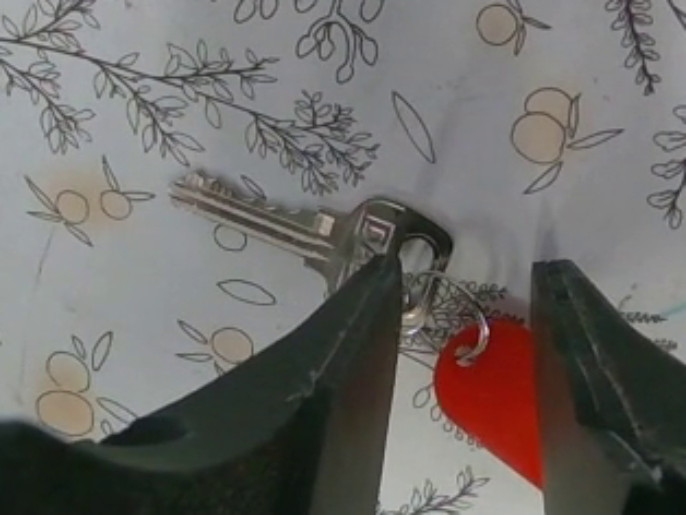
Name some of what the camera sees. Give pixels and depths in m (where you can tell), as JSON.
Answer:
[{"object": "small split ring", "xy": [472, 343]}, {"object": "red tag", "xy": [494, 404], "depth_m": 0.152}]

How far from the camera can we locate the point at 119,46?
0.16m

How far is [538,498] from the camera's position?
168 mm

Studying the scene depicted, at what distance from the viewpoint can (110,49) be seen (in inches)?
6.15

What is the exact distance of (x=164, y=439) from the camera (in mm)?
77

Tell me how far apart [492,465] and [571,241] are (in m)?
0.05

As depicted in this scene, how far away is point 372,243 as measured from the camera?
0.508 feet

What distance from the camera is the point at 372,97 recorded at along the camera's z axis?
0.479 feet

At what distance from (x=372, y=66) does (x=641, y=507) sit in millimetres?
103

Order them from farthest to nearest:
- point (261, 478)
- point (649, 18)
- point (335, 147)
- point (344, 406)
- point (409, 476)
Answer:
point (409, 476) > point (335, 147) > point (649, 18) > point (344, 406) > point (261, 478)

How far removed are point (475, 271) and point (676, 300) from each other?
3.6 centimetres

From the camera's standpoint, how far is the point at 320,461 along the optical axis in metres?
0.08

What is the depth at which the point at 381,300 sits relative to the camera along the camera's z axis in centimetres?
12.4

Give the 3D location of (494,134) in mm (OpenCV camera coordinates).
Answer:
(26, -21, 142)

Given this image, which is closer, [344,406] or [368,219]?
[344,406]

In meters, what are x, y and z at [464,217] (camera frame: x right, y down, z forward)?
(0.022, -0.007, 0.150)

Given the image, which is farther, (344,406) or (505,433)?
(505,433)
